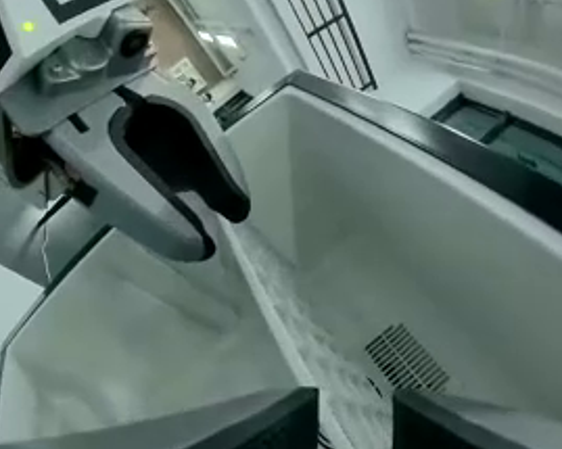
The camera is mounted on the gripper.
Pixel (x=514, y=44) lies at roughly 3.334 m from the camera.
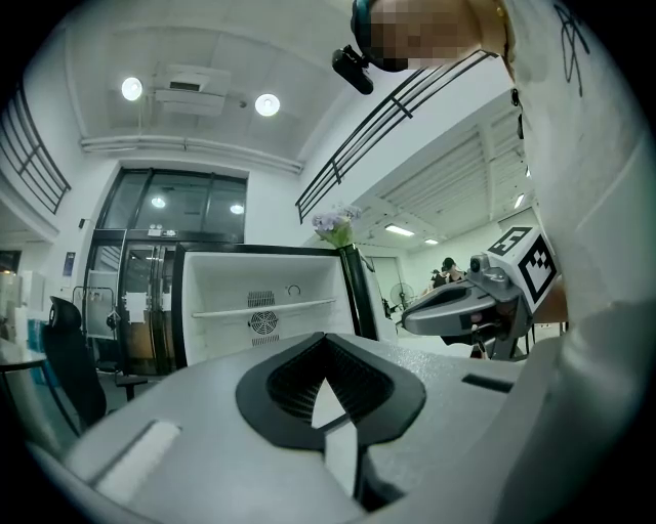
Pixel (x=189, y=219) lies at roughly 2.580 m from the camera.
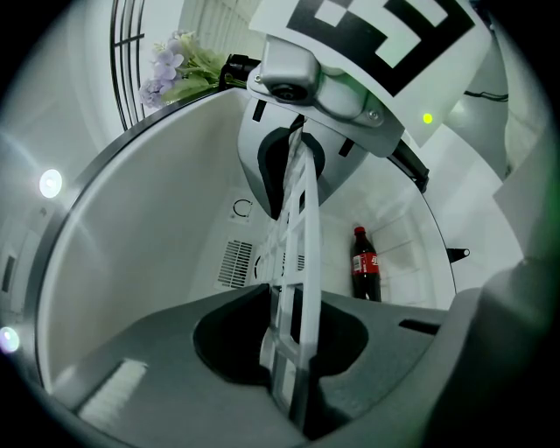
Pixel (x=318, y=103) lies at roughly 0.061 m from the camera.
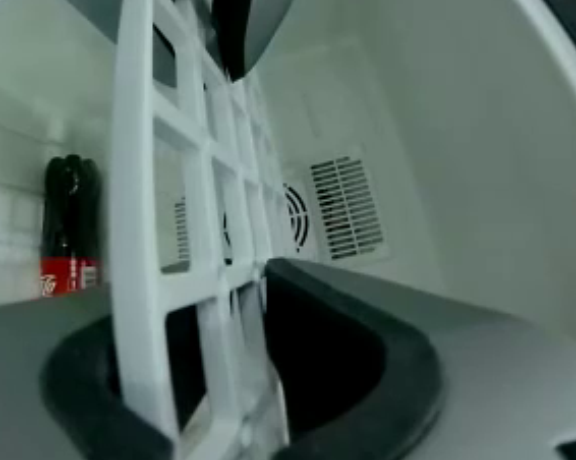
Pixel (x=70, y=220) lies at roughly 0.293 m from the camera.
